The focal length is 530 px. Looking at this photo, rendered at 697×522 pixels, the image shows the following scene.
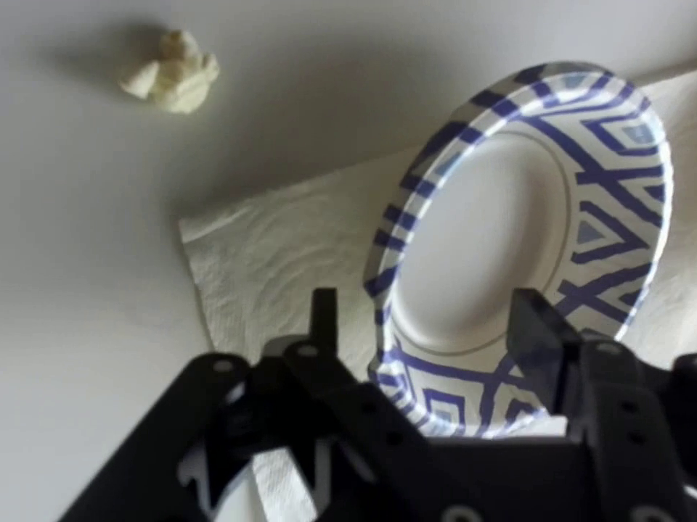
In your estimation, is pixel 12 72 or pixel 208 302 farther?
pixel 208 302

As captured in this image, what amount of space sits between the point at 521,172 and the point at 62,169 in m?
0.173

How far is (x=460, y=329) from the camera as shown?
0.242 m

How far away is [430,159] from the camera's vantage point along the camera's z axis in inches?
6.40

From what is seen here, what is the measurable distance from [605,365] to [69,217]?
0.144m

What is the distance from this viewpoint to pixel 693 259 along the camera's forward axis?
29.9cm

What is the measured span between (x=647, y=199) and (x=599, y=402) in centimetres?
16.0

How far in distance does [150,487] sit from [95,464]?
0.121 m

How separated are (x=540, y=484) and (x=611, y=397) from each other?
2.5cm

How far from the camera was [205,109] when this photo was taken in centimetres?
15.8

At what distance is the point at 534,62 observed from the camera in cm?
21.2

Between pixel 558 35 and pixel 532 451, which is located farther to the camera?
pixel 558 35

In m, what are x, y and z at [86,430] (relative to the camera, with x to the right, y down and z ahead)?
(-0.088, 0.057, 0.175)

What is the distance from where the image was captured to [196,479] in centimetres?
9.0

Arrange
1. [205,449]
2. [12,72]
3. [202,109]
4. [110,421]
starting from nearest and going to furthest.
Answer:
[205,449]
[12,72]
[202,109]
[110,421]

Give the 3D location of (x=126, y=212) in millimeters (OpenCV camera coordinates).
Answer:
(-67, -15, 157)

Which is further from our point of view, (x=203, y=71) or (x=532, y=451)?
(x=203, y=71)

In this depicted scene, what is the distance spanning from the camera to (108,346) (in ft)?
0.554

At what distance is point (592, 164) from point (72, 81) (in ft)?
0.641

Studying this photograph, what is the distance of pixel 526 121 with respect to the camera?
0.692ft

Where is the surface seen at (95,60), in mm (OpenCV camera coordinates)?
(-68, -54, 140)

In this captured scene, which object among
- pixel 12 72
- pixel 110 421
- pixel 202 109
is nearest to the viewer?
pixel 12 72

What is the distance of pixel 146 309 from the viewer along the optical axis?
0.171 metres
